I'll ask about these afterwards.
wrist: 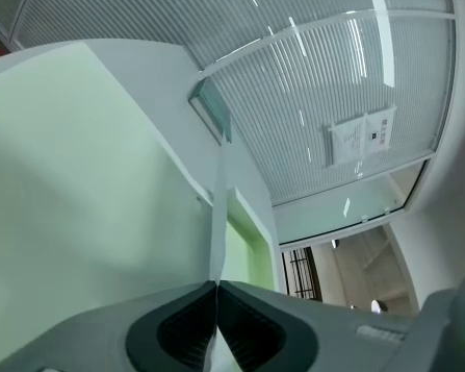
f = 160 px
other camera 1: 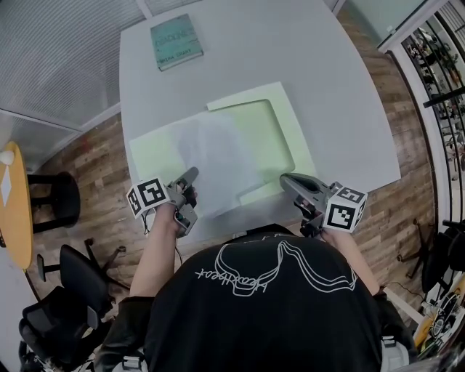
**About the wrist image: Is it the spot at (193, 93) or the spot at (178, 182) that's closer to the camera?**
The spot at (178, 182)

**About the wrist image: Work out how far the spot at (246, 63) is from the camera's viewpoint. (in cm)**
Around 62.4 cm

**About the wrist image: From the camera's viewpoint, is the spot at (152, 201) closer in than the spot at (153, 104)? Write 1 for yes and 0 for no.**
1

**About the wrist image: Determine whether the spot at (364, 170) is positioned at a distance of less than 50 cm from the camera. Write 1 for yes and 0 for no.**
0

